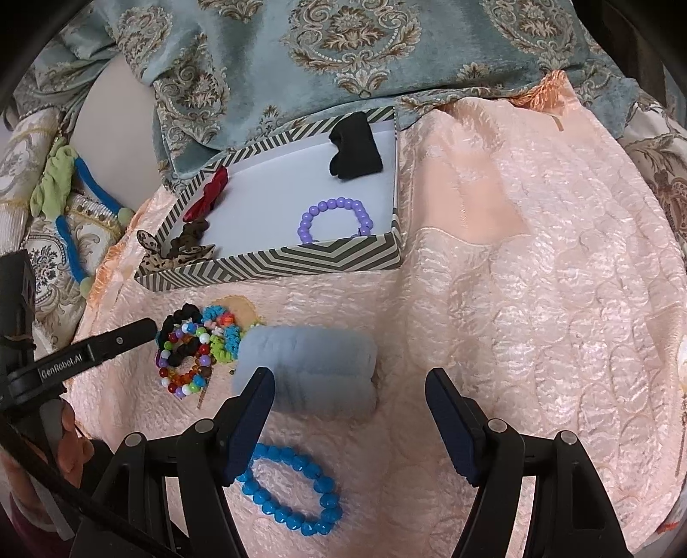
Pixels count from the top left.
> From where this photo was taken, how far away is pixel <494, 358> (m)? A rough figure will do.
0.12 meters
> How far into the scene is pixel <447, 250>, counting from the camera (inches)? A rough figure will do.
6 inches
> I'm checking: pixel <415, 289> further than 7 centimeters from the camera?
yes
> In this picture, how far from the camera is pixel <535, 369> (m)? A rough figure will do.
0.11 meters
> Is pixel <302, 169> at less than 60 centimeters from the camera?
yes
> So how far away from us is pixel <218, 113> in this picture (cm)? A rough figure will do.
37 centimeters
